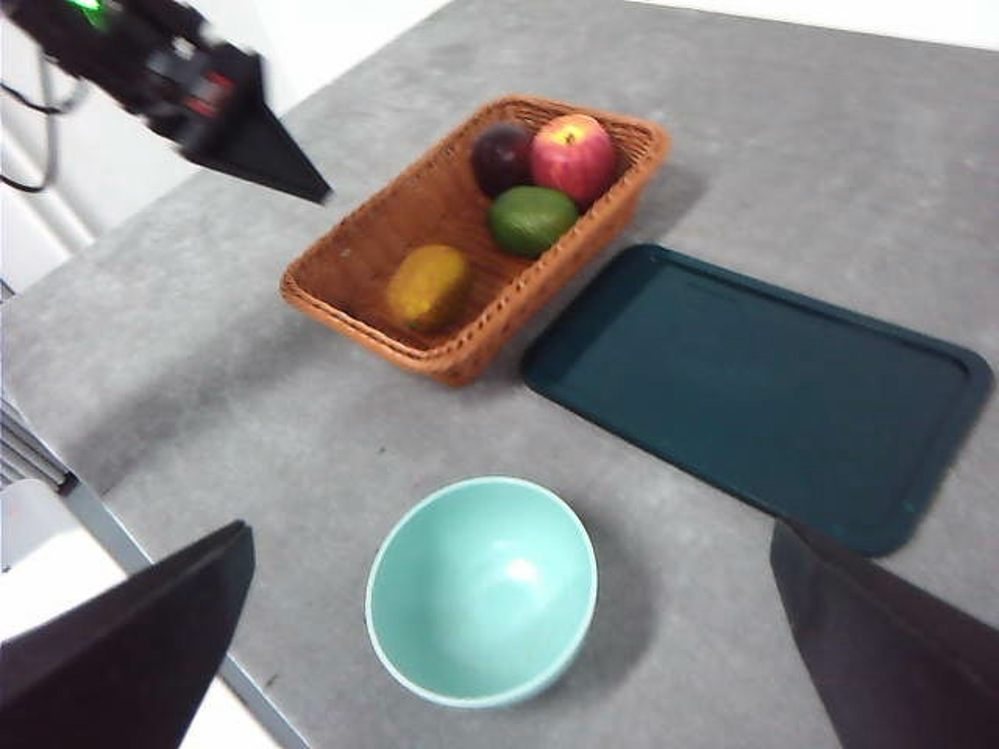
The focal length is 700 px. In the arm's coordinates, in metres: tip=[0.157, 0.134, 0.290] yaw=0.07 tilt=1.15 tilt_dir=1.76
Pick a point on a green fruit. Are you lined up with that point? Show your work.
Green fruit: pixel (531, 219)
Going straight down, the gripper lands: below the picture
Error right in the picture ~ -0.037 m
Error up in the picture ~ 0.389 m
Picture right, in the arm's axes = (cos(yaw), sin(yaw)) = (cos(0.07), sin(0.07)) = (0.998, 0.070)
Picture up, in the arm's axes = (-sin(yaw), cos(yaw)) = (-0.070, 0.998)
Move = error right * picture right + error up * picture up = -0.037 * (0.998, 0.070) + 0.389 * (-0.070, 0.998) = (-0.064, 0.386) m
Target = tip + move = (0.157, 0.134) + (-0.064, 0.386) = (0.093, 0.520) m
Distance to move = sqrt((-0.064)**2 + 0.386**2) = 0.391 m
Lined up (within 0.02 m)? 0.391 >= 0.02, so no
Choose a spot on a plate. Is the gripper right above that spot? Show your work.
Plate: pixel (757, 389)
Going straight down, the gripper lands: below the picture
Error right in the picture ~ 0.096 m
Error up in the picture ~ 0.244 m
Picture right, in the arm's axes = (cos(yaw), sin(yaw)) = (cos(0.07), sin(0.07)) = (0.998, 0.070)
Picture up, in the arm's axes = (-sin(yaw), cos(yaw)) = (-0.070, 0.998)
Move = error right * picture right + error up * picture up = 0.096 * (0.998, 0.070) + 0.244 * (-0.070, 0.998) = (0.079, 0.250) m
Target = tip + move = (0.157, 0.134) + (0.079, 0.250) = (0.236, 0.384) m
Distance to move = sqrt(0.079**2 + 0.250**2) = 0.262 m
Lined up (within 0.02 m)? 0.262 >= 0.02, so no
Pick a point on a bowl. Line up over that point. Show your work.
Bowl: pixel (481, 590)
Going straight down, the gripper lands: below the picture
Error right in the picture ~ -0.087 m
Error up in the picture ~ 0.129 m
Picture right, in the arm's axes = (cos(yaw), sin(yaw)) = (cos(0.07), sin(0.07)) = (0.998, 0.070)
Picture up, in the arm's axes = (-sin(yaw), cos(yaw)) = (-0.070, 0.998)
Move = error right * picture right + error up * picture up = -0.087 * (0.998, 0.070) + 0.129 * (-0.070, 0.998) = (-0.096, 0.123) m
Target = tip + move = (0.157, 0.134) + (-0.096, 0.123) = (0.061, 0.257) m
Distance to move = sqrt((-0.096)**2 + 0.123**2) = 0.156 m
Lined up already (within 0.02 m)? 0.156 >= 0.02, so no
